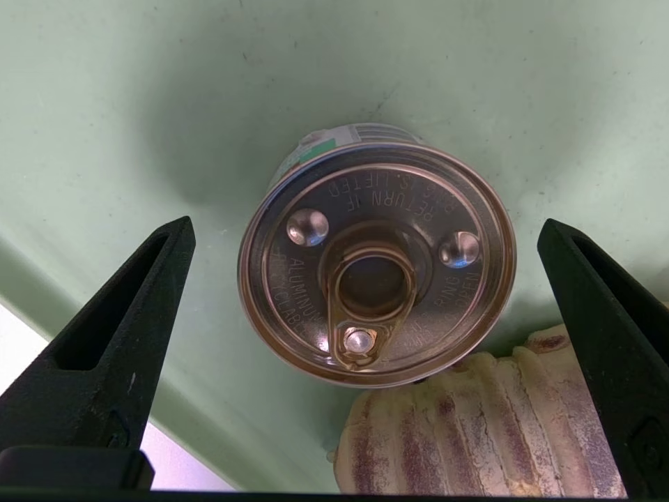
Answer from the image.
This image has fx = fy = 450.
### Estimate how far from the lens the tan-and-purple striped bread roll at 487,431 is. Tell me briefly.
The camera is separated from the tan-and-purple striped bread roll at 487,431 by 13.8 cm.

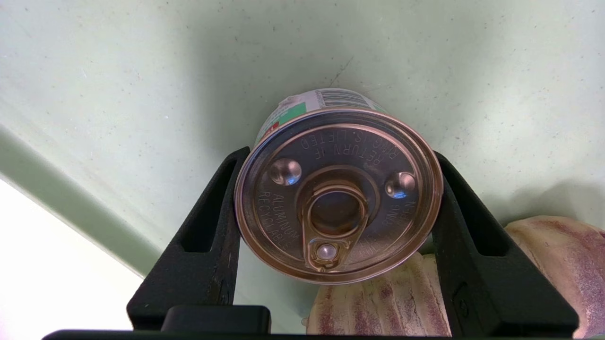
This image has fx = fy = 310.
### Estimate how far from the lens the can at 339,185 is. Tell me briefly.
The camera is separated from the can at 339,185 by 9.3 cm.

